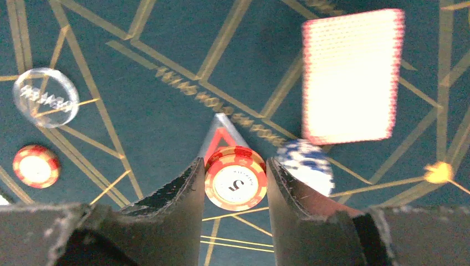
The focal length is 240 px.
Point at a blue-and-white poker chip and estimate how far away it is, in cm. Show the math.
Location: (301, 156)
Endpoints: (282, 147), (332, 177)
Size in the image = sqrt((332 - 282)**2 + (177 - 147)**2) = 58 px
Physical size ~ 4.7 cm
Depth = focal length * physical size / size in the image = 240 * 4.7 / 58 = 19.4 cm
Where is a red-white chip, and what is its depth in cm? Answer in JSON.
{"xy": [36, 165], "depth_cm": 22.5}
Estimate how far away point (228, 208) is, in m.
0.147
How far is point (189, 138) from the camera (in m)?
0.218
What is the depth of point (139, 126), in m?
0.216
